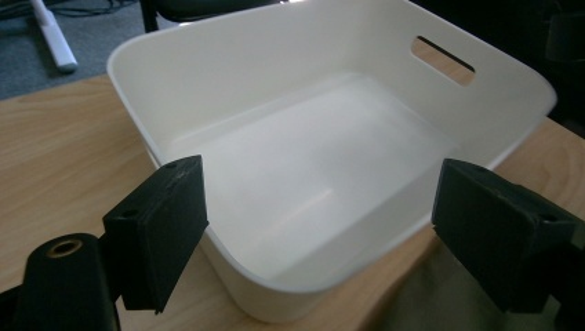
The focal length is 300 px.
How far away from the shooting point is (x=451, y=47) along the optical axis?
0.895 ft

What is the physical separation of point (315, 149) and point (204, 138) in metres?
0.102

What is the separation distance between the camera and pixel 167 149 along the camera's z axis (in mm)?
262

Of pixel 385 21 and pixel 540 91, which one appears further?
pixel 385 21

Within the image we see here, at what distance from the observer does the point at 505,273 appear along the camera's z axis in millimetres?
71

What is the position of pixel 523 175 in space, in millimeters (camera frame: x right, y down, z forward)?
(230, 10, 295)

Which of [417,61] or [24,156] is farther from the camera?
[417,61]

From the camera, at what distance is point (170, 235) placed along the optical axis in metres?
0.075

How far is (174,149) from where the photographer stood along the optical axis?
0.263 meters

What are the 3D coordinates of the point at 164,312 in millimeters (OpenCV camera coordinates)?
(-79, 90, 183)

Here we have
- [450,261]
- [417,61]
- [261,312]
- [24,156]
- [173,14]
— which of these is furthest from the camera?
[173,14]

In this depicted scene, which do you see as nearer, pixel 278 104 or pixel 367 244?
pixel 367 244

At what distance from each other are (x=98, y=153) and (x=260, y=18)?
17.7cm

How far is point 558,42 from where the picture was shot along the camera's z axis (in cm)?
15.7

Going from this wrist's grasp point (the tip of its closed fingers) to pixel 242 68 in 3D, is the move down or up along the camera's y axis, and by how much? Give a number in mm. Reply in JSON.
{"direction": "up", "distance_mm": 94}

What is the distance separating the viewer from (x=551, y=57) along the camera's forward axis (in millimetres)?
161

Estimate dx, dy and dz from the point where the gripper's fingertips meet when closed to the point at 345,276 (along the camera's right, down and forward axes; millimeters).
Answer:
(11, 35, 1)

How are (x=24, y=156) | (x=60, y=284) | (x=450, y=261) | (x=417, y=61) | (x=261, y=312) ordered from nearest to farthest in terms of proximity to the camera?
(x=60, y=284) < (x=261, y=312) < (x=450, y=261) < (x=24, y=156) < (x=417, y=61)

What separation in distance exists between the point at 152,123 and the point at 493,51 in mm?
286

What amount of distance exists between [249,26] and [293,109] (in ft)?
0.304

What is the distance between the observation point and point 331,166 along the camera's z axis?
271 mm

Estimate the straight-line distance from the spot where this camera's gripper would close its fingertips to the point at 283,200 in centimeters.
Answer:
13.2

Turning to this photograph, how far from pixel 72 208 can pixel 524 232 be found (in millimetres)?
262

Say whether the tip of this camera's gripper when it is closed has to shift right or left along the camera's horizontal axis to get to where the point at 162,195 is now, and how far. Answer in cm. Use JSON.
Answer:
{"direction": "left", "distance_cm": 4.1}

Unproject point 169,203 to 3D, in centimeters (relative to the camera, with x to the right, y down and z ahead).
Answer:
(-3.0, 0.9, 7.4)

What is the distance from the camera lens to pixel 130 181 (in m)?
0.238

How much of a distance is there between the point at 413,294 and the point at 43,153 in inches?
12.11
